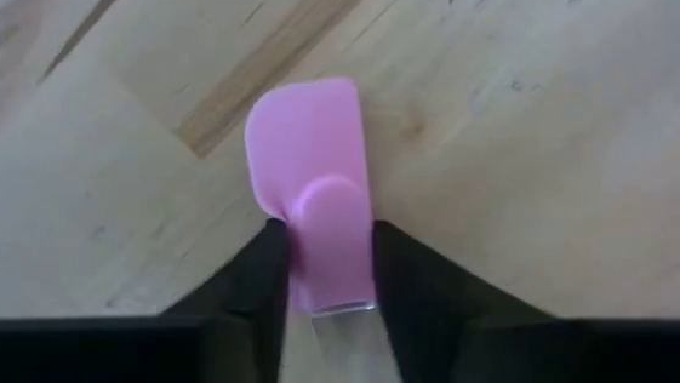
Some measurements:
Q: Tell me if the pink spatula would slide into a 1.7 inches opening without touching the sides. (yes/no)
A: Yes
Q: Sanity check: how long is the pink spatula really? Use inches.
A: 2.4 inches
